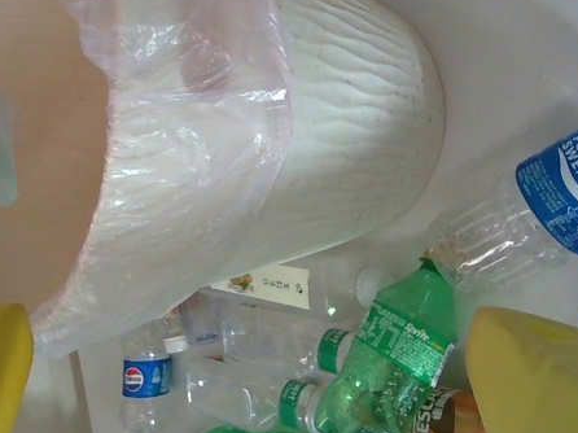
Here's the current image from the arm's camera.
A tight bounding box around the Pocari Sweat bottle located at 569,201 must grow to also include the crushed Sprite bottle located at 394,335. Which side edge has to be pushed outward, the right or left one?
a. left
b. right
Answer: a
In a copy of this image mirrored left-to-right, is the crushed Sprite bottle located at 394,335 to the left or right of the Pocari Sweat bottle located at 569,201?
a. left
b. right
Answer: b
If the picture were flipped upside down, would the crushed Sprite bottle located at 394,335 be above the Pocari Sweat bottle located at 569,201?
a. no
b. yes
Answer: b
